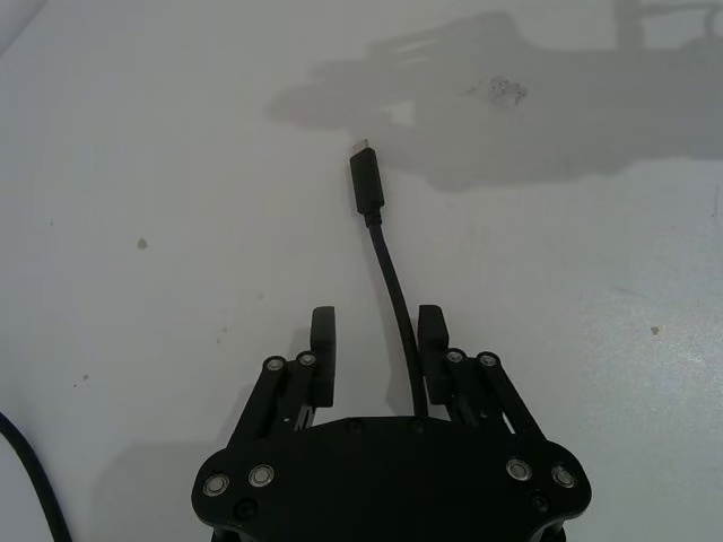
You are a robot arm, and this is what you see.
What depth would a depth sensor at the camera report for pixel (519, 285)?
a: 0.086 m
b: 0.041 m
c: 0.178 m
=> c
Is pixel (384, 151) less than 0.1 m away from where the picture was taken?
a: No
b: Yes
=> a
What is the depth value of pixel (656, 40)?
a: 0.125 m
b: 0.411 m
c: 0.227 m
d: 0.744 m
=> c
